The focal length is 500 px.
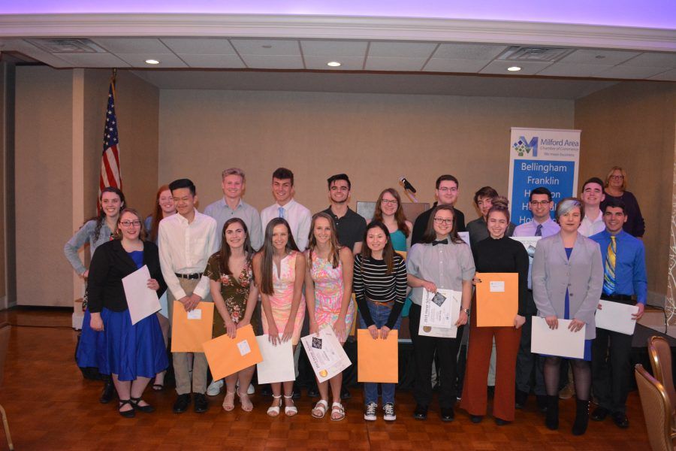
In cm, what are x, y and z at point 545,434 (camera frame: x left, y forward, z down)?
(-150, 362, 151)

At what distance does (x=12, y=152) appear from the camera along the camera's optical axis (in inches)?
277

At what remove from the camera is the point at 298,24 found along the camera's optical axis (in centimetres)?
455

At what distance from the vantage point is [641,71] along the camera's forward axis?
5629 millimetres

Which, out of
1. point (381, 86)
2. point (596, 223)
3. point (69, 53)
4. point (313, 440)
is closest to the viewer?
point (313, 440)

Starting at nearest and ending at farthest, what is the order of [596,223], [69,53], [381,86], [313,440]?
[313,440] < [596,223] < [69,53] < [381,86]

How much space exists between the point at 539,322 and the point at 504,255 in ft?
1.77

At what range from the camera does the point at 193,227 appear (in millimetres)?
3844

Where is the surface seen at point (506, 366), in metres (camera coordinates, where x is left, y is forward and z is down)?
(-1.24, 3.68, 1.03)

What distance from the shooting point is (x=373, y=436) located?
11.5 ft

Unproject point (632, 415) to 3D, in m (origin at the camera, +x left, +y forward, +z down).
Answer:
(-2.35, 4.00, 1.51)

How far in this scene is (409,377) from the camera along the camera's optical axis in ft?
14.3

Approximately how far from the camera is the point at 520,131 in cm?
643

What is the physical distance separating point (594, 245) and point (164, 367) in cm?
329

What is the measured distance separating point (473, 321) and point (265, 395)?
5.95 ft

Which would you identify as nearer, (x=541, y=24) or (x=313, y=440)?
(x=313, y=440)

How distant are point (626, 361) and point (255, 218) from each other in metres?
3.15

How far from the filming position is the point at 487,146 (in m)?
8.87

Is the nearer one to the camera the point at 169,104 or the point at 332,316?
the point at 332,316

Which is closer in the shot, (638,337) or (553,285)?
(553,285)

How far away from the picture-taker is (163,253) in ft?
12.5

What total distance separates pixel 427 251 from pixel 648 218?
15.9ft

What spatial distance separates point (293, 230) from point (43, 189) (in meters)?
4.46
